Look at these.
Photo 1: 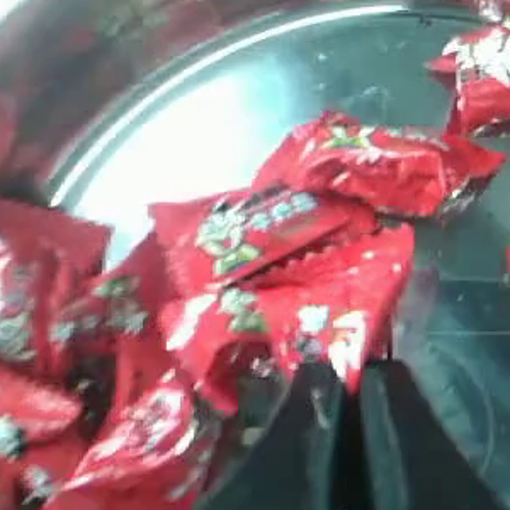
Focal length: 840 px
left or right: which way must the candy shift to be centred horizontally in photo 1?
left
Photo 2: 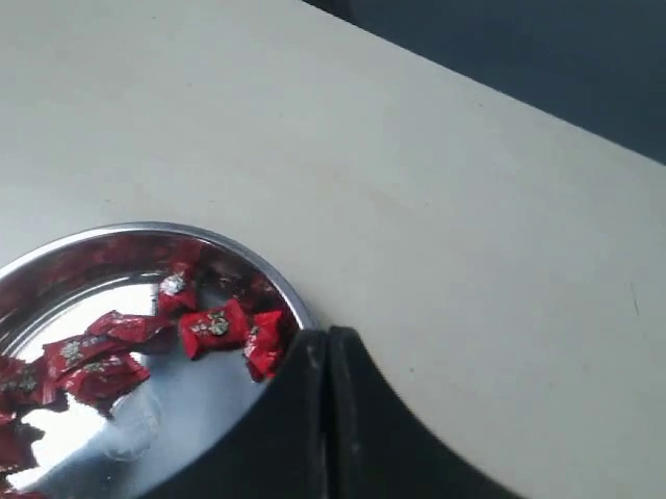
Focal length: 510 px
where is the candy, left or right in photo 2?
left
